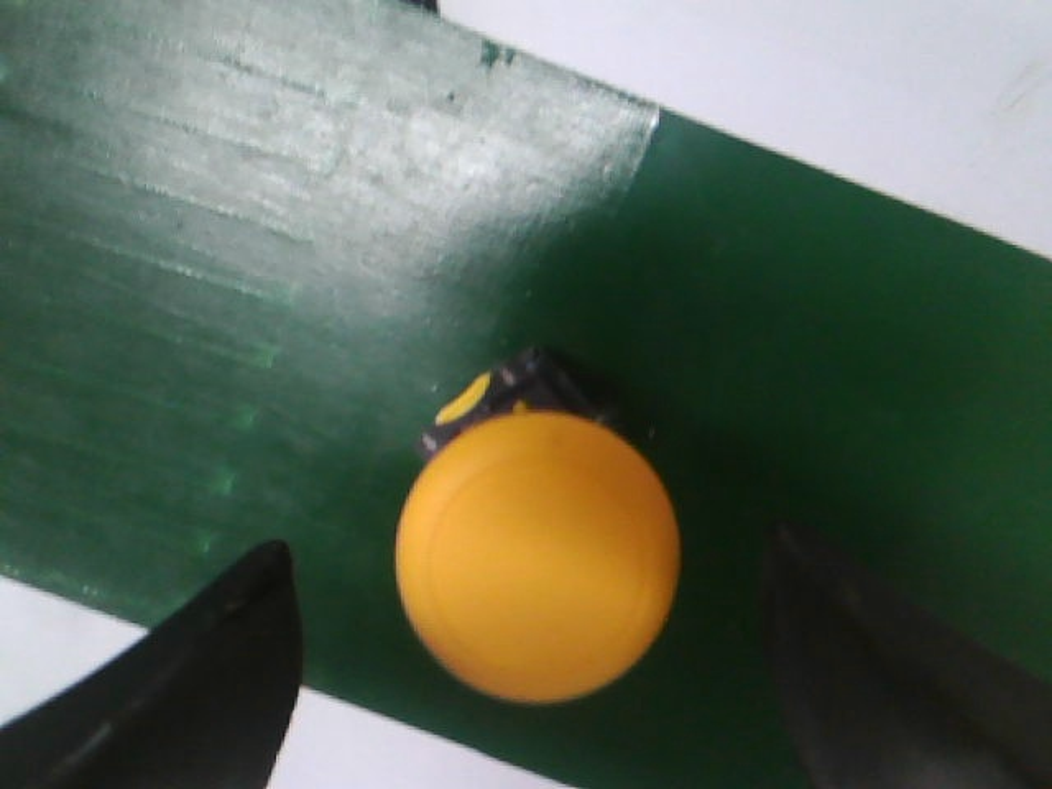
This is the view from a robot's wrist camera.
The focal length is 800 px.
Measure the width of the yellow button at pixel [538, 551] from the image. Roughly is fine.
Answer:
4 centimetres
